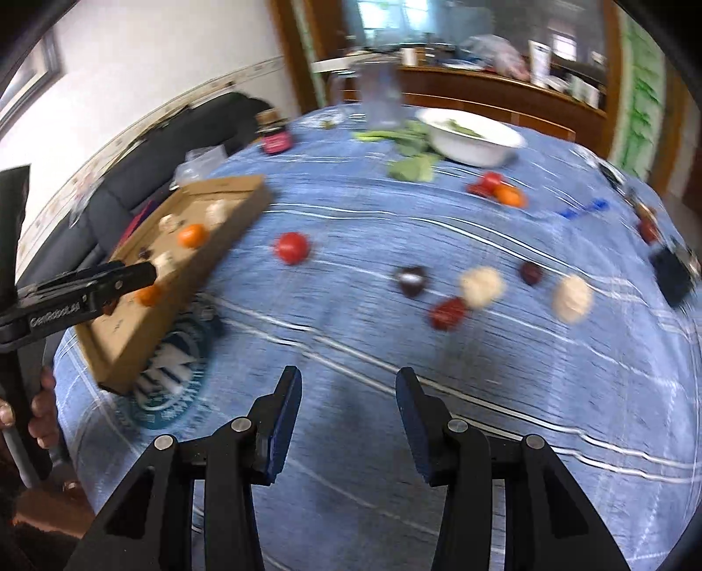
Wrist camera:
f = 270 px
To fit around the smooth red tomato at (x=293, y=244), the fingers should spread 0.030 meters.
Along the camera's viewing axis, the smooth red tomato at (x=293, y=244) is 0.234 meters out.
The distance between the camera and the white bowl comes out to 0.266 meters.
